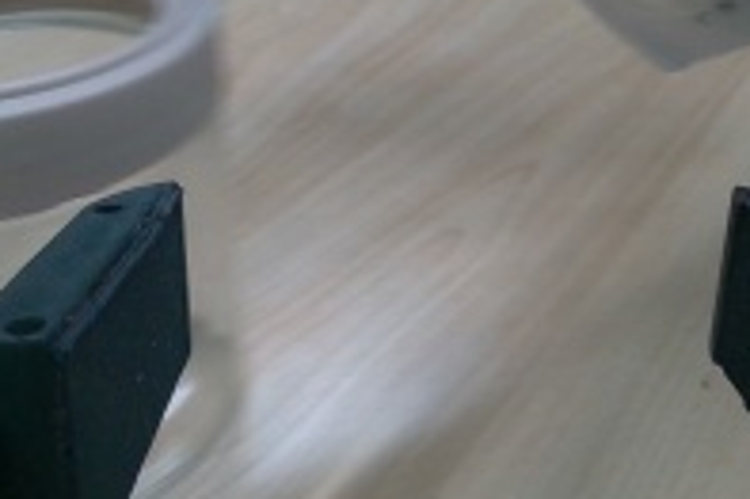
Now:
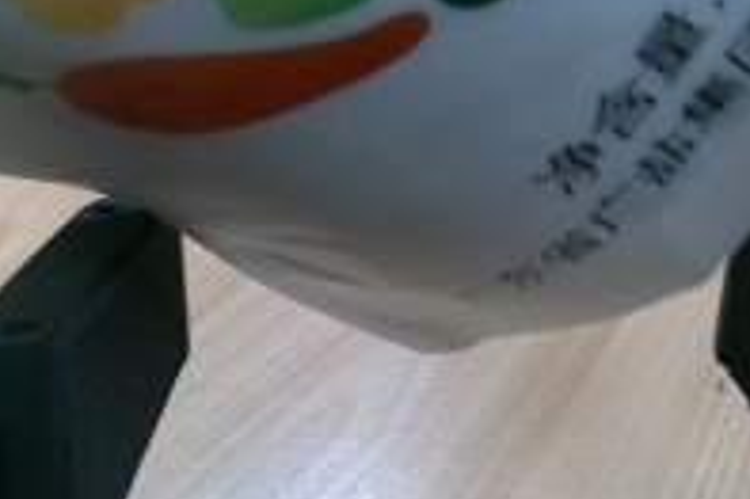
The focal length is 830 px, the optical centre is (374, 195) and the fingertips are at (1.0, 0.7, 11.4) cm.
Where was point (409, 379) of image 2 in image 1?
[512, 205]
